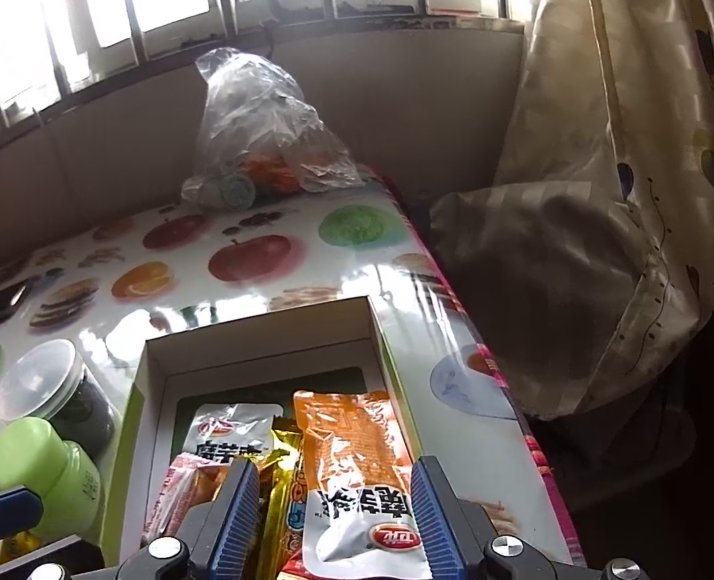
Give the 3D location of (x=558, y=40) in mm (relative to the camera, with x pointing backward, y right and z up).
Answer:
(-476, 296, 381)

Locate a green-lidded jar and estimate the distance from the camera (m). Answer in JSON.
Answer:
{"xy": [39, 475], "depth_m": 0.136}

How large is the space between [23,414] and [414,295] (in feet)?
0.90

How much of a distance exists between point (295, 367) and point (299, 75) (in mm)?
463

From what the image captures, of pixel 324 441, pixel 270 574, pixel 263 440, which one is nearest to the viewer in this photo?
pixel 270 574

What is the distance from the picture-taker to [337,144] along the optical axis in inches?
17.90

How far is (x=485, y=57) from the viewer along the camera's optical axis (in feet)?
1.82

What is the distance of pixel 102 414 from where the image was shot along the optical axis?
21.9cm

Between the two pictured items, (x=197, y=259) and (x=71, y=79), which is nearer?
(x=197, y=259)

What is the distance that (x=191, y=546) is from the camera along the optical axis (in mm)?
70

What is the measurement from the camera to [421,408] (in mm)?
219

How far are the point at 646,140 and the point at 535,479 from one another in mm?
424

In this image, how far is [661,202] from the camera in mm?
378

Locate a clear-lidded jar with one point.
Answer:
(51, 388)

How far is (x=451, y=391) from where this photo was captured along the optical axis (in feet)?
0.75

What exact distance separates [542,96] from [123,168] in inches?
24.93

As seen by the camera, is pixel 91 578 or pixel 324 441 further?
pixel 324 441

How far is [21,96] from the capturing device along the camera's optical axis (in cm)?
46.4

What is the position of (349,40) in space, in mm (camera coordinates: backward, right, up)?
(-523, -5, 367)
